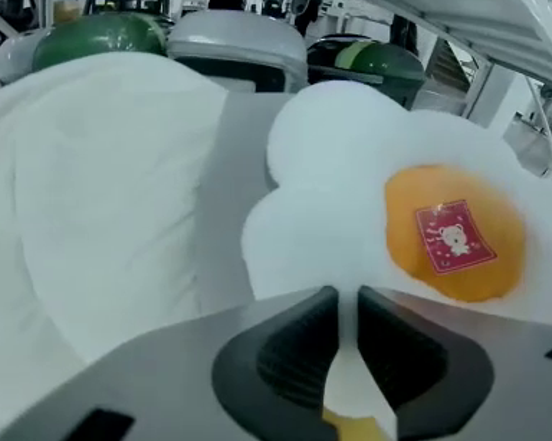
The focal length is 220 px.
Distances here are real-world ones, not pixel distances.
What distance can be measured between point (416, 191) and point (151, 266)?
0.216 metres

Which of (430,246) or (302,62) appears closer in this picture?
(430,246)

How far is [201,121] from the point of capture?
226 millimetres

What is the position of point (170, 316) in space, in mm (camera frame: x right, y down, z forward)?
(-86, 77, 175)

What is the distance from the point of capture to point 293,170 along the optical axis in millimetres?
152

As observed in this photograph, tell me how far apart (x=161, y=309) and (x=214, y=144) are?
0.510ft

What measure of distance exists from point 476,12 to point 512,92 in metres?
0.724

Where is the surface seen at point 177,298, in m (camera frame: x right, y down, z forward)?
(-0.080, 0.062, 0.179)

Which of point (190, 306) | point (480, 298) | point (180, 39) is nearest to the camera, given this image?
point (480, 298)

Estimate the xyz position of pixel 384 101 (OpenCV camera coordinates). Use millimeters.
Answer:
(88, -101, 150)

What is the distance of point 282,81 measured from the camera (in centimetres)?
36.7

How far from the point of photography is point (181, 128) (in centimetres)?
21.7

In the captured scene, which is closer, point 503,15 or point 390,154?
point 390,154

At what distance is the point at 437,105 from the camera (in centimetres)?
80.2

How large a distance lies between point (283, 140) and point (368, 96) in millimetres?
81

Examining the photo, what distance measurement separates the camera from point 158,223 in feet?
0.618

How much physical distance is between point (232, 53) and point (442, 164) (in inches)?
15.69

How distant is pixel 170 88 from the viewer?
0.743ft

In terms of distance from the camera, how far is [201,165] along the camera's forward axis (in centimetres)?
21.0

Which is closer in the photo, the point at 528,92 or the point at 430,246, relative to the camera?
the point at 430,246

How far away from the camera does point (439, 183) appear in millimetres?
135

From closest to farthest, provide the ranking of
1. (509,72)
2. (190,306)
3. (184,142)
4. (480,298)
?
(480,298), (190,306), (184,142), (509,72)

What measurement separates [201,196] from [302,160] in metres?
0.099
